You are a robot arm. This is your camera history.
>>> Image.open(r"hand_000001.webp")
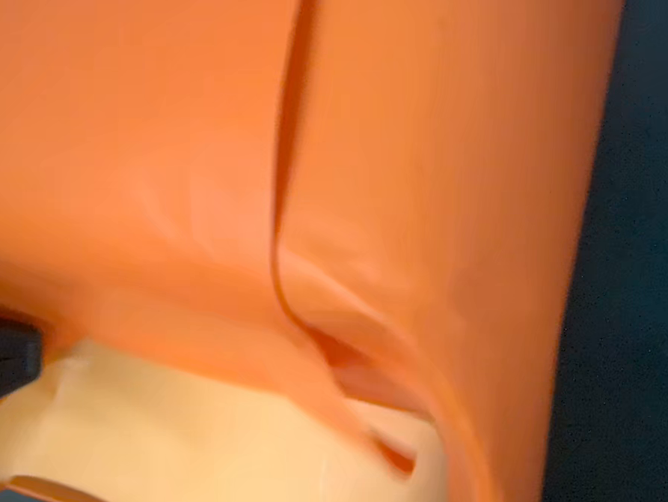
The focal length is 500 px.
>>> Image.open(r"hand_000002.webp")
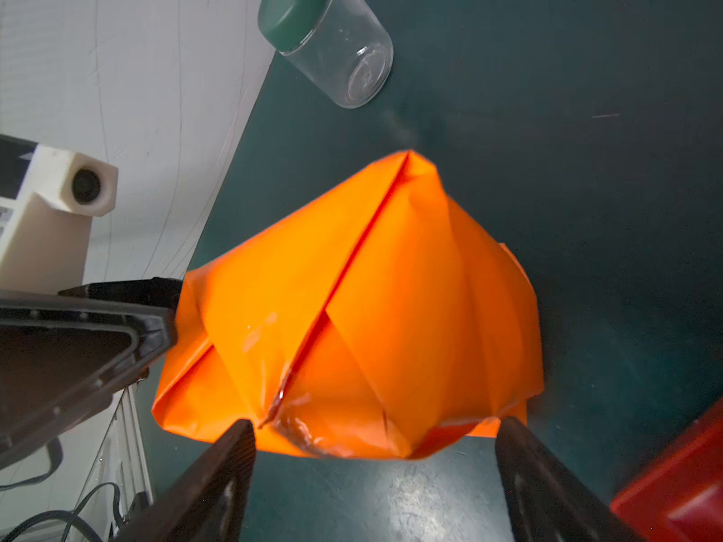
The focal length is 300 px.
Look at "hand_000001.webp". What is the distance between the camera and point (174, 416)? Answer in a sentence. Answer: Point (174, 416) has a depth from the camera of 15 centimeters.
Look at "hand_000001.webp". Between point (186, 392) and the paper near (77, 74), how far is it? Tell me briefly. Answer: Straight-line distance, the paper near (77, 74) to point (186, 392): 8 centimeters.
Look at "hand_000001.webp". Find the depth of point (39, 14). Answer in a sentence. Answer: The photo places point (39, 14) at a depth of 10 centimeters.
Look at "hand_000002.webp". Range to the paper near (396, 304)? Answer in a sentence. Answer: From the lens, the paper near (396, 304) is about 10 centimeters away.
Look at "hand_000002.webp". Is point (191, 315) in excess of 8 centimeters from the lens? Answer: Yes
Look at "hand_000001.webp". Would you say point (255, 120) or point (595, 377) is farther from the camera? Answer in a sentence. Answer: Between point (255, 120) and point (595, 377), the object deeper in the scene is point (595, 377).
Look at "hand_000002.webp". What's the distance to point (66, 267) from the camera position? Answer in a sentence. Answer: The distance from the camera to point (66, 267) is 18 centimeters.
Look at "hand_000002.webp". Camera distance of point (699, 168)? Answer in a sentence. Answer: The distance between the camera and point (699, 168) comes out to 14 centimeters.
